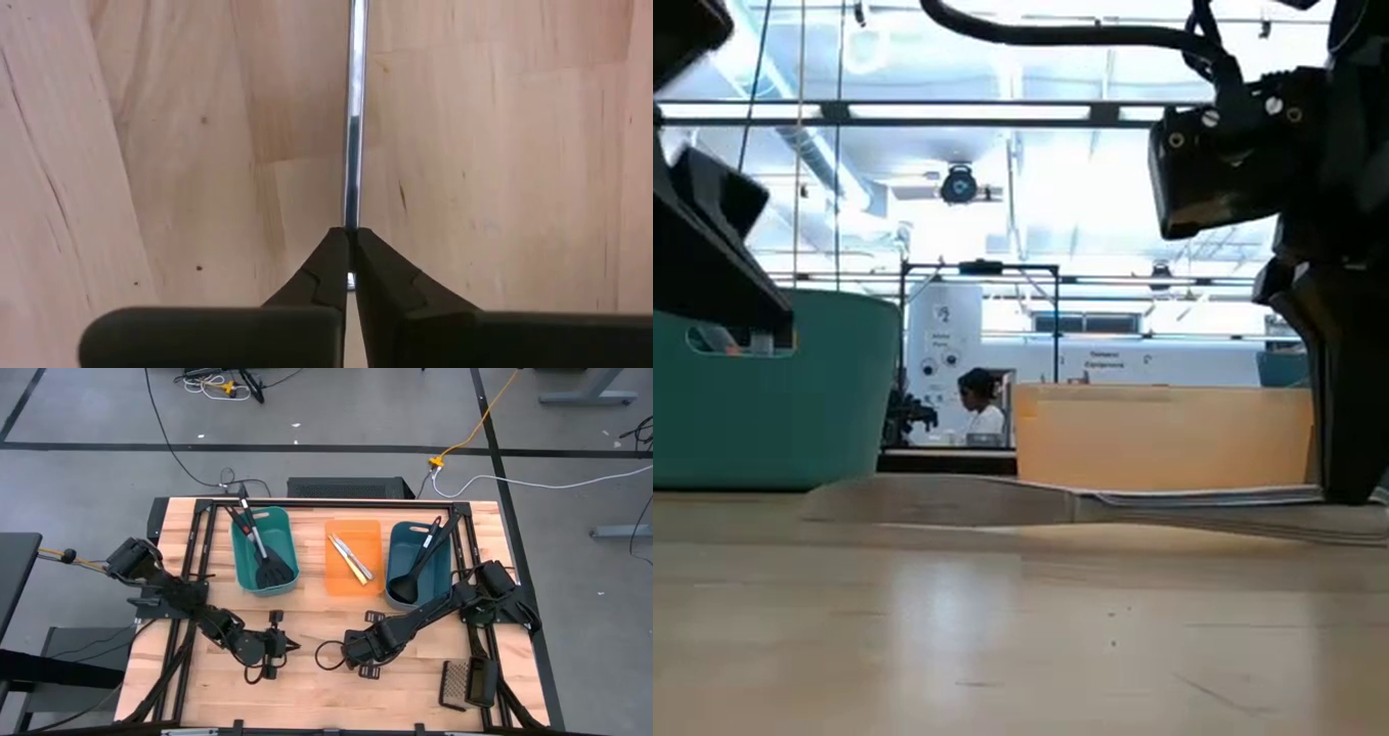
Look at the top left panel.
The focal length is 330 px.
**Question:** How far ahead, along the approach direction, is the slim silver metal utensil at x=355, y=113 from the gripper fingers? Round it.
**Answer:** Approximately 1 centimeter.

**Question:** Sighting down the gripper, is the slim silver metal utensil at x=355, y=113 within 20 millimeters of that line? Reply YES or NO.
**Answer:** NO.

